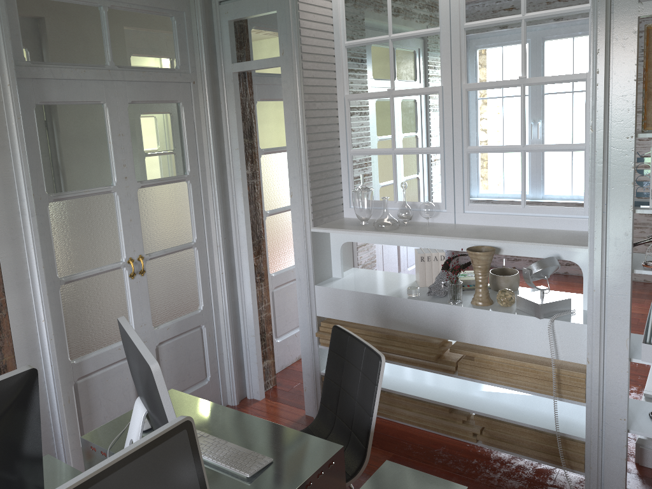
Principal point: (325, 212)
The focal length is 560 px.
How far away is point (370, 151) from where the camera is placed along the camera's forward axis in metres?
3.34

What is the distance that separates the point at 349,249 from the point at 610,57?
189 cm

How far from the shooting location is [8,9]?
8.20ft

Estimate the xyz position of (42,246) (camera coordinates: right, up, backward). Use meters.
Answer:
(-1.34, -0.16, -2.67)

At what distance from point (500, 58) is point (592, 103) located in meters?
0.66

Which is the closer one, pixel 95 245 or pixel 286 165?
pixel 95 245

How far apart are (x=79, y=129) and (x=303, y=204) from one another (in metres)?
1.24

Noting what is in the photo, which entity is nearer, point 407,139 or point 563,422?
point 563,422

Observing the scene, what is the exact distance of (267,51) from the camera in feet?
10.8

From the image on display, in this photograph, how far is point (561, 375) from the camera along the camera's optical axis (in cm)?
257

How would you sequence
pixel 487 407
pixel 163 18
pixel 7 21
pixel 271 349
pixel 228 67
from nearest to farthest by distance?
1. pixel 7 21
2. pixel 487 407
3. pixel 163 18
4. pixel 228 67
5. pixel 271 349

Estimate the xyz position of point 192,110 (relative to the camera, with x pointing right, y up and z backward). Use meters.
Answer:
(-0.80, 0.62, -3.39)

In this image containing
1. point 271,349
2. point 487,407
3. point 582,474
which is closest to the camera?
point 582,474

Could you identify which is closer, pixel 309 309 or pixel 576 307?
pixel 576 307

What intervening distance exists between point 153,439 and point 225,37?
2.76m

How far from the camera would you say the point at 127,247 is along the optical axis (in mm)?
3055

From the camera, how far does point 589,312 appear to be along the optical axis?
2462 millimetres

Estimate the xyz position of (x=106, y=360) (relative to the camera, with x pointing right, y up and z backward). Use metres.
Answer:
(-1.16, -0.78, -2.98)

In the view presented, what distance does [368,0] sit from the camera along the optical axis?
126 inches

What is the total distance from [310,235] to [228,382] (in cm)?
120

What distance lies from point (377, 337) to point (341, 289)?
1.11 feet

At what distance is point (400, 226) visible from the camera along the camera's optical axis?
10.3 ft

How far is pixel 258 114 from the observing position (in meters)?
3.89
